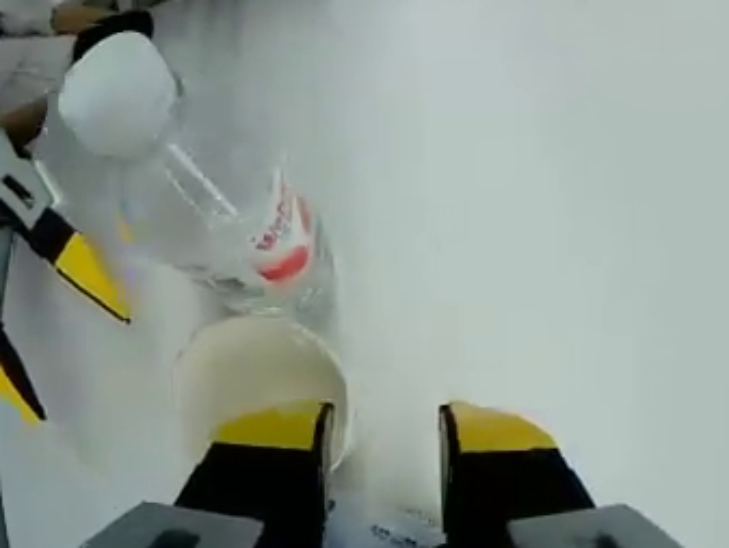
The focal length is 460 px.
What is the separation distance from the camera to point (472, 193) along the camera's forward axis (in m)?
0.259

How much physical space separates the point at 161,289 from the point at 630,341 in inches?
11.04

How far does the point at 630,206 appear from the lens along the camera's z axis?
0.238 meters

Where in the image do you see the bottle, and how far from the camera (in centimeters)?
(193, 206), 13.1 centimeters

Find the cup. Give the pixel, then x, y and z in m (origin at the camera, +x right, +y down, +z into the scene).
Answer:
(258, 384), at (-0.042, 0.045, 0.177)

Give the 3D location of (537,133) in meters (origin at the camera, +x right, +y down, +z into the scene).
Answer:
(0.110, -0.087, 0.264)

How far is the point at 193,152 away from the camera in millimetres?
121

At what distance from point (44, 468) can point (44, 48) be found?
0.758 meters

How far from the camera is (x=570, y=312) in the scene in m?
0.227

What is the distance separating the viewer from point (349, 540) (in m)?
0.198

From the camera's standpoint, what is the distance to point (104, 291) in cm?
19.4

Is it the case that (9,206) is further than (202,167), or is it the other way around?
(9,206)

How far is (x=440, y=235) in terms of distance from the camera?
0.837ft

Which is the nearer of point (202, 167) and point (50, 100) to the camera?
point (202, 167)

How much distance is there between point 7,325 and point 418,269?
0.330 metres

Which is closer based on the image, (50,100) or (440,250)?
(440,250)

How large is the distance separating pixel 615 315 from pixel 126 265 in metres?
0.308

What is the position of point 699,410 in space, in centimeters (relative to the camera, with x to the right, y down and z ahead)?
(18.0, 8.3, 19.4)

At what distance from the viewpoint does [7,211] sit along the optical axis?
0.176 metres
